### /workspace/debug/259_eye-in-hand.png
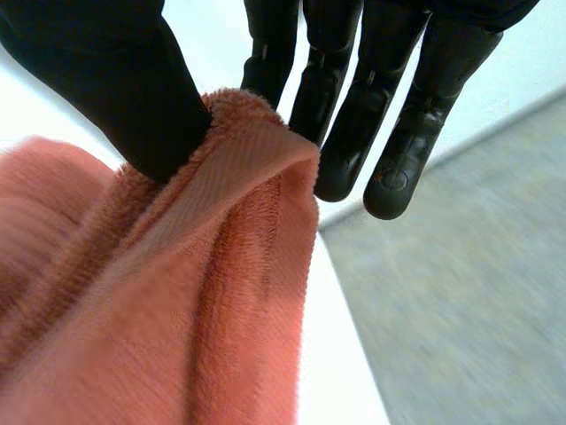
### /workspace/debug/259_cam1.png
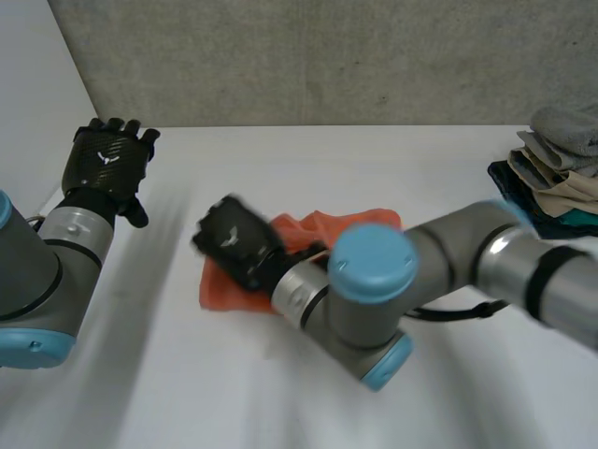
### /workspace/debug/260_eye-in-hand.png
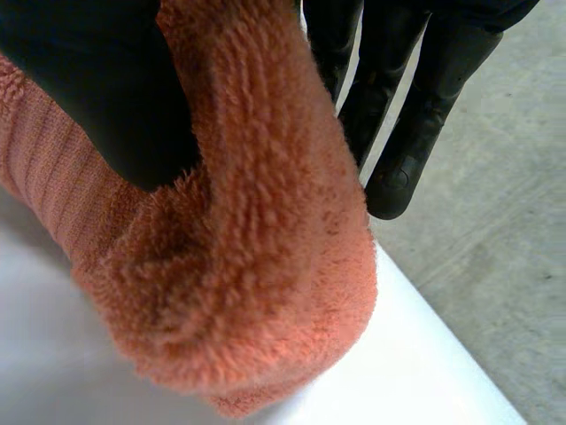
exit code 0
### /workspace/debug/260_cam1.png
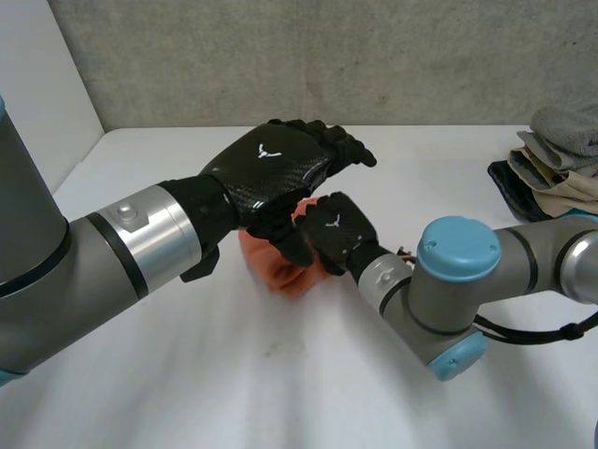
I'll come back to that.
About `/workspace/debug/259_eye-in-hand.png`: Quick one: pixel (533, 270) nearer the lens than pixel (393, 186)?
nope
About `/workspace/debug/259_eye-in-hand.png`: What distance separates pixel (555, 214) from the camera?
602 mm
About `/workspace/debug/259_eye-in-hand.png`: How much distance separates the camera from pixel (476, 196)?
701 mm
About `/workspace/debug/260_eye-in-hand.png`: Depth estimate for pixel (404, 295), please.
482 mm
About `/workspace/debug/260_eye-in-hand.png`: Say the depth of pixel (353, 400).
208 mm
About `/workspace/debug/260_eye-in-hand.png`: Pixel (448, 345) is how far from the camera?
459 mm
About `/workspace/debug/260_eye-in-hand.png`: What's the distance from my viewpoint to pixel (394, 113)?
672 mm
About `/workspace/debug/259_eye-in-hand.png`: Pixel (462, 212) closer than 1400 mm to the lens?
yep
